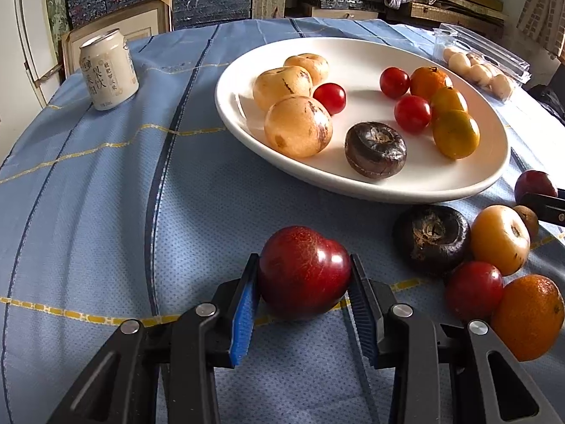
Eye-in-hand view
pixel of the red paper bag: red paper bag not visible
dark red plum (x, y): <304, 273>
dark brown fruit (x, y): <375, 149>
